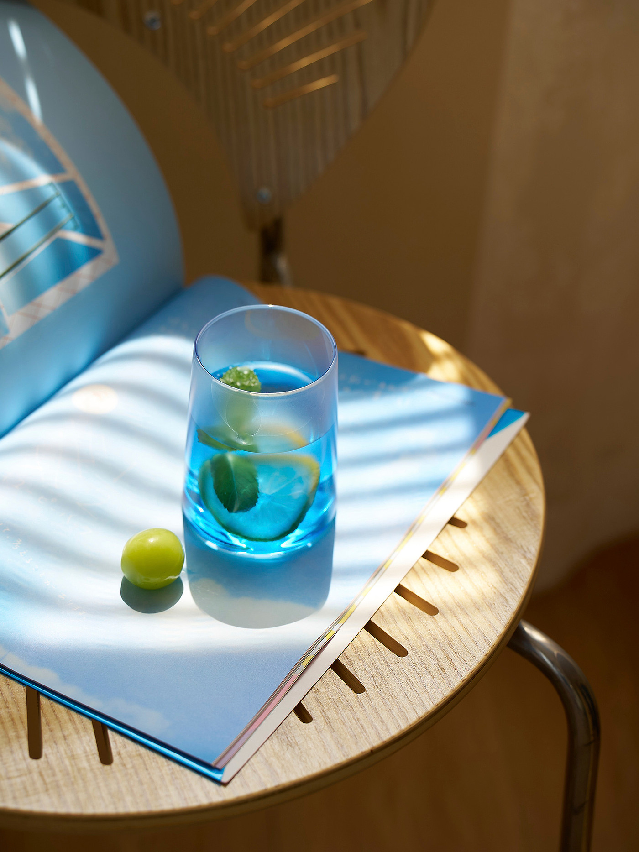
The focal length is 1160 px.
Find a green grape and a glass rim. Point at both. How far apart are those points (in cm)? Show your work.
Green grape: pixel (153, 558), depth ≈ 54.6 cm
Glass rim: pixel (263, 308), depth ≈ 59.8 cm
Difference in the image plane ≈ 13.2 cm
Depth difference = 59.8 − 54.6 = 5.2 cm
Straight-line distance = √(difference in the image plane² + depth difference²) = √(13.2² + 5.2²) = 14.2 cm
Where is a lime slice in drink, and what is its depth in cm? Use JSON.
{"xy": [271, 491], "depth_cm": 54.6}
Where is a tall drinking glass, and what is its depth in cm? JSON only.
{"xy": [262, 431], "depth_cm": 53.9}
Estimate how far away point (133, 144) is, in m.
0.72
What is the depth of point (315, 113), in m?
0.78
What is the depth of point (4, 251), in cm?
63.4
